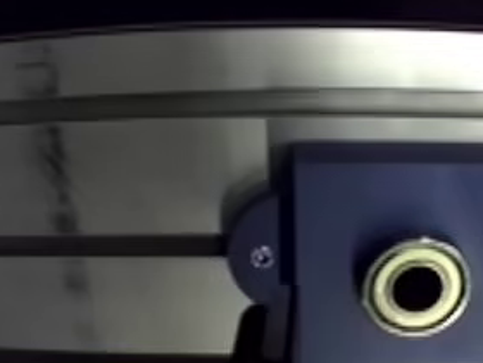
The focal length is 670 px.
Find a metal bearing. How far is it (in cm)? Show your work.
Pixel: (416, 282)
Edge pixels: (363, 286), (470, 286)
Apparent size = 470 - 363 = 107 px
True size: about 3.4 cm
Distance = focal length * true size / apparent size = 670 * 3.4 / 107 = 21.3 cm
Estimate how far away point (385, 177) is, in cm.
19.5
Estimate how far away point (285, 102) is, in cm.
21.4
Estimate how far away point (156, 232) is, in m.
0.225
